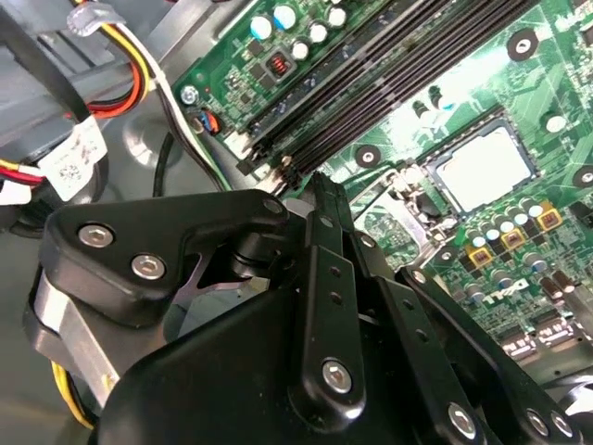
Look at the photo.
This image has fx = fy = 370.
[request] Camera distance of the cpu at [484, 167] (centimeters)? Round it.
[reply] 17 cm
[request] What's nearer the camera in this picture, the spot at pixel [485, 68] or the spot at pixel [232, 206]?
[reply] the spot at pixel [232, 206]
[request] How long would a straight line from the cpu at [484, 167] to the spot at pixel [171, 428] be (centimeters)? Round it.
[reply] 17 cm
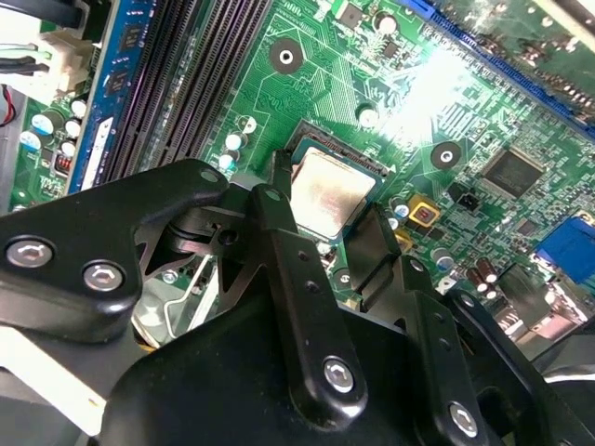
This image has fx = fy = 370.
[request] Camera distance of the cpu at [330, 190] (centimeters)? Round it.
[reply] 15 cm
[request] What's nearer the camera in this picture, the spot at pixel [547, 363] or the spot at pixel [170, 349]?
[reply] the spot at pixel [170, 349]
[request] How long would a straight line from the cpu at [330, 190] to the spot at pixel [339, 100] be (centimeters)? Round it.
[reply] 4 cm
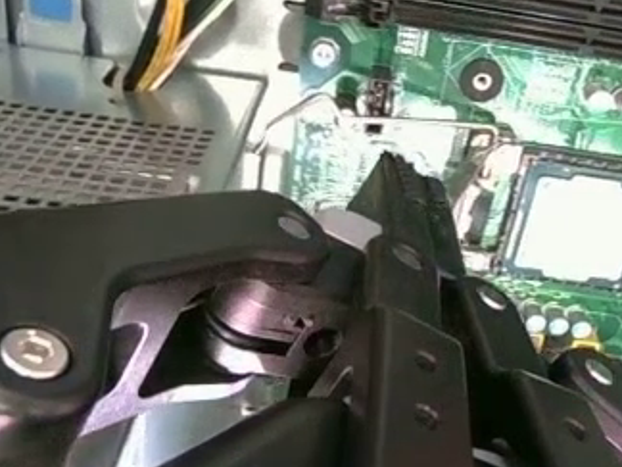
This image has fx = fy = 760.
[request] Camera distance of the cpu at [578, 223] (centimeters)? Round it.
[reply] 22 cm
[request] What's nearer the camera in this picture, the spot at pixel [108, 143] or the spot at pixel [311, 127]?
[reply] the spot at pixel [108, 143]
[request] How long would a straight line from the cpu at [578, 223] to the spot at pixel [283, 66] be (centimeters)? Round it.
[reply] 10 cm
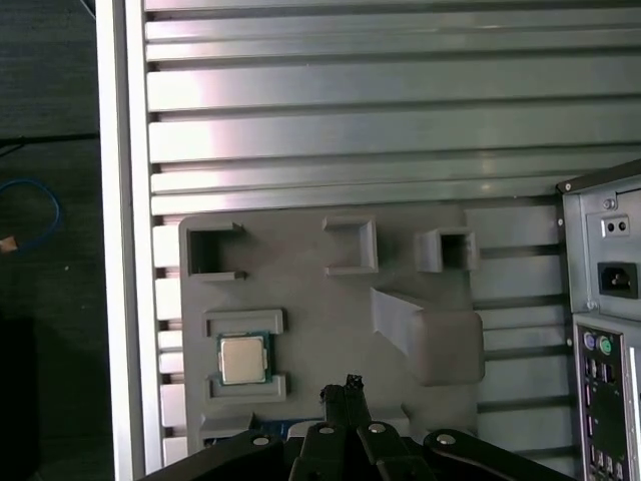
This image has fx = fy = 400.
[request] Camera distance of the cpu at [242, 358] (centimeters)? Round it.
[reply] 28 cm
[request] What's nearer the camera in this picture, the grey holder at [331, 310] or the spot at pixel [402, 466]?
[reply] the spot at pixel [402, 466]
[request] How long would a straight line from the cpu at [242, 358] to the grey holder at [331, 310] be (centimeters)? Round it.
[reply] 7 cm
